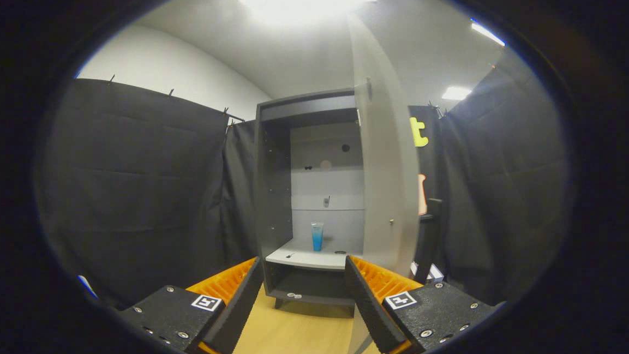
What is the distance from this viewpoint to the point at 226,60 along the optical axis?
1.59 m

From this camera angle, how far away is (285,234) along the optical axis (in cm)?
72.1

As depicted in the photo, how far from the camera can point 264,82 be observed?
2.31 meters

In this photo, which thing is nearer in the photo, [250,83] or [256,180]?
[256,180]

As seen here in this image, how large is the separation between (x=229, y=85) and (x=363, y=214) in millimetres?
2096

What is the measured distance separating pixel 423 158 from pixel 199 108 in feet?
5.65

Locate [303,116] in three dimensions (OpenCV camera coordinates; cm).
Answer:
(-3.8, -25.3, 61.6)

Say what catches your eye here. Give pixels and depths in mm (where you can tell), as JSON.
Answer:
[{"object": "wooden floor", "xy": [302, 334]}, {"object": "blue tube", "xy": [317, 236], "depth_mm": 638}, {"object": "cabinet door", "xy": [383, 160]}]

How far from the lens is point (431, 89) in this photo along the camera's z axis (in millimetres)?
2075

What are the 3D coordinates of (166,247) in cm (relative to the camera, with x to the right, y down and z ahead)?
(-89.3, 48.5, 71.9)

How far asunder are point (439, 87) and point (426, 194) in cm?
238.8

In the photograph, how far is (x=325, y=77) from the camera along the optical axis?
7.467 ft

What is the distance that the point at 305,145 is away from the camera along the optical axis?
0.83m

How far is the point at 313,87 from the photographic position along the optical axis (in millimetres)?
2546

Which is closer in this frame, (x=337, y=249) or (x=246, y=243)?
(x=337, y=249)

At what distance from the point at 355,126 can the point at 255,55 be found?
6.362ft

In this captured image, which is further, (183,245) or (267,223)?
(183,245)

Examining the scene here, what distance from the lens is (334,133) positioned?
80.4 cm
